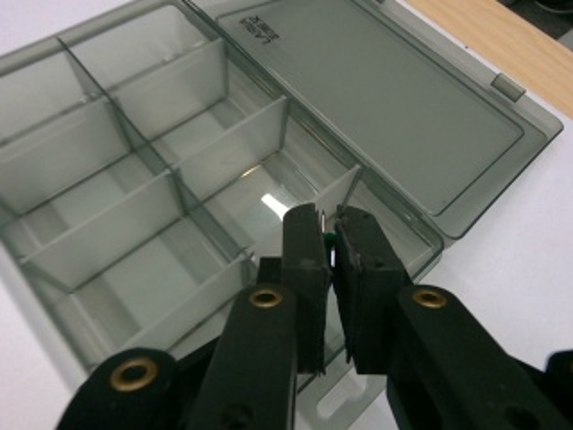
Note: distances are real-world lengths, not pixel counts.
point column 4, row 151 to point column 128, row 257 dist: 6.5 centimeters
point column 4, row 151 depth: 15.7 centimeters
lens-to-point column 43, row 355 distance: 16.3 centimeters
depth reading for point column 478, row 110: 23.6 centimeters
point column 486, row 81 depth from viewpoint: 24.5 centimeters
point column 267, row 137 camera range: 19.5 centimeters
